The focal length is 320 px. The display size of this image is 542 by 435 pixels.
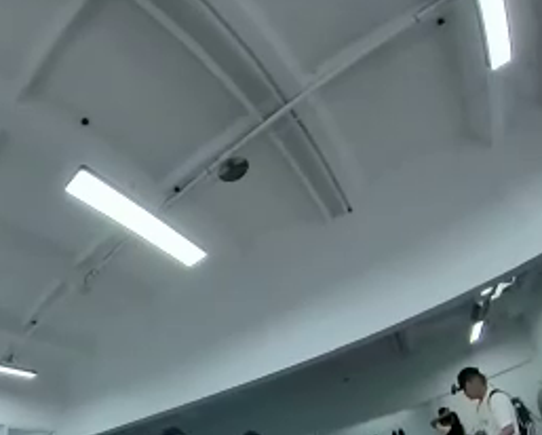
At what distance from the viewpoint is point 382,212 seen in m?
3.55

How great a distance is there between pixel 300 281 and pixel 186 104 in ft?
6.71

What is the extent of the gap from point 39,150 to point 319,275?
292.7 centimetres

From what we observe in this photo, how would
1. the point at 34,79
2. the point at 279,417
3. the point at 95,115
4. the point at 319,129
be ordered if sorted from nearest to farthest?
the point at 34,79
the point at 95,115
the point at 319,129
the point at 279,417

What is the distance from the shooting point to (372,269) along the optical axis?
10.777 feet

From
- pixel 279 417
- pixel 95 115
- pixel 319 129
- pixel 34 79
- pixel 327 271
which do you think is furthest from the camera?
pixel 279 417

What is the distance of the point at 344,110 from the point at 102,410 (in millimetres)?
4910

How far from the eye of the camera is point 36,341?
3.67m

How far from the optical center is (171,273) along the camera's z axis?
13.261 feet

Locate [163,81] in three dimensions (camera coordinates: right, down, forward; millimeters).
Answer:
(-726, -1069, 2452)

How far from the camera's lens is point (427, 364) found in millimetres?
5307

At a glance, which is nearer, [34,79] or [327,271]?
[34,79]

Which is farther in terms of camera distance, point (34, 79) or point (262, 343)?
point (262, 343)

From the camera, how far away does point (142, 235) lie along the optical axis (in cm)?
221.3

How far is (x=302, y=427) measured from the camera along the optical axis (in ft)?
16.74

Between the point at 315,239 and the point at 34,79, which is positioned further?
the point at 315,239

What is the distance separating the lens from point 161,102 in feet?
8.39

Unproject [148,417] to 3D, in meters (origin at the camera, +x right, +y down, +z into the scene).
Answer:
(-1.456, 2.548, 3.379)

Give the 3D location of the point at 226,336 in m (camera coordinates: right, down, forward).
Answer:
(-0.454, 1.342, 3.545)

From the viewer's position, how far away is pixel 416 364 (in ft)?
17.68

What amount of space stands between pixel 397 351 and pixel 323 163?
4.07 meters

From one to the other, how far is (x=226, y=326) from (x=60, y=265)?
217.5 centimetres

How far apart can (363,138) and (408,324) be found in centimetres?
168.7
